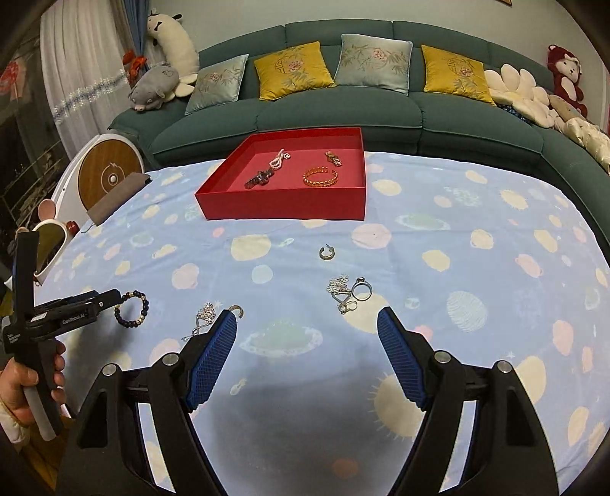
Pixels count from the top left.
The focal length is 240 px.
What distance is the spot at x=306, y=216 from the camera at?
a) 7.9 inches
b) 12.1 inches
b
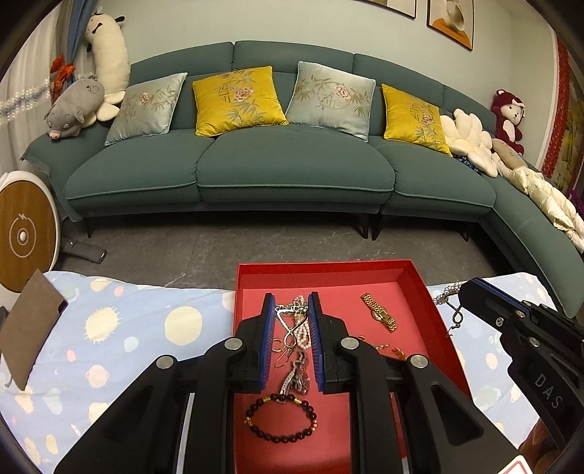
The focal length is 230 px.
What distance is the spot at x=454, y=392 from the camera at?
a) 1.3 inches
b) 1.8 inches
b
